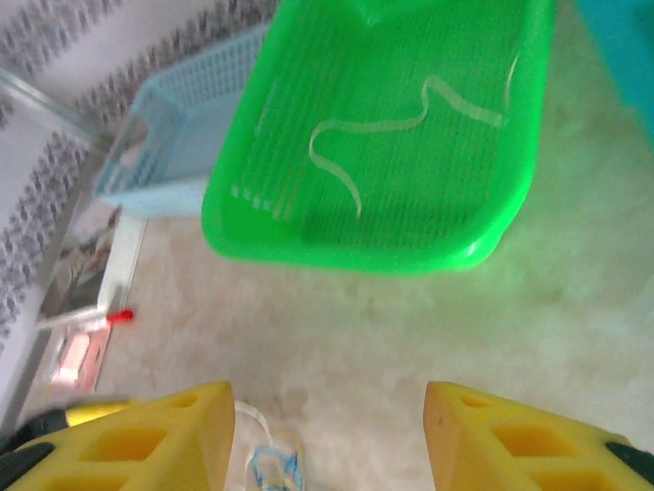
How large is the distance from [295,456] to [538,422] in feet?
0.937

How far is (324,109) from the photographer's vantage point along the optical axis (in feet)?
1.432

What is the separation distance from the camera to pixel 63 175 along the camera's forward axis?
2.463 ft

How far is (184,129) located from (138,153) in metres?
0.088

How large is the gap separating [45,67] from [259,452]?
705mm

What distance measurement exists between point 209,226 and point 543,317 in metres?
0.259

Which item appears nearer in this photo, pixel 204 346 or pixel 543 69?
pixel 543 69

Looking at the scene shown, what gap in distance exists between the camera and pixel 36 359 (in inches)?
25.58

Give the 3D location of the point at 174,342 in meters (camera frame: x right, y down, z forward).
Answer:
(-0.175, 0.106, 0.459)

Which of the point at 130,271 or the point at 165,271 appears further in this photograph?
the point at 130,271

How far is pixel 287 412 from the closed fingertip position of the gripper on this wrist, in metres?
0.265

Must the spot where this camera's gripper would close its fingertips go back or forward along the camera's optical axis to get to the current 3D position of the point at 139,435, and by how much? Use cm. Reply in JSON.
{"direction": "back", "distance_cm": 2.3}

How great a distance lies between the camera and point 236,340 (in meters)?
0.403

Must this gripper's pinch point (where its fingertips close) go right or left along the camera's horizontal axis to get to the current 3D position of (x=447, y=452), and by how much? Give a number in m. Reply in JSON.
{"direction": "right", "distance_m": 0.023}

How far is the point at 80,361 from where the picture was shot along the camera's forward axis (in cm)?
54.0

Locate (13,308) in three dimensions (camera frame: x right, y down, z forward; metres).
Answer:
(-0.523, 0.098, 0.663)

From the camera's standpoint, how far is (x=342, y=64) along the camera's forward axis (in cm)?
45.5

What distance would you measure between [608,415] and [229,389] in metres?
0.228

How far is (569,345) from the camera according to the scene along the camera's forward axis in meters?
0.243

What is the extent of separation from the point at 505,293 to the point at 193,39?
0.549 metres

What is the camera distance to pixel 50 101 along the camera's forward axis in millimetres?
720

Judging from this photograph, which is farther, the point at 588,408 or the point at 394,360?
the point at 394,360

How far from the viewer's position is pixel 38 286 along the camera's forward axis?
2.283 ft

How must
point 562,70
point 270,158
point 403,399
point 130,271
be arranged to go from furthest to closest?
point 130,271 > point 270,158 > point 562,70 > point 403,399

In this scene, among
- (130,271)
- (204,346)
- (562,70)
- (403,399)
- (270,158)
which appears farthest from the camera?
(130,271)

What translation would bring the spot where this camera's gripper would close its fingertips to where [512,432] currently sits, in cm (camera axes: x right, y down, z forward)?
(3.2, -0.3, -2.2)

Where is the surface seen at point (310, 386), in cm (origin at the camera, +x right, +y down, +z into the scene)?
(-1.4, 11.3, 33.4)
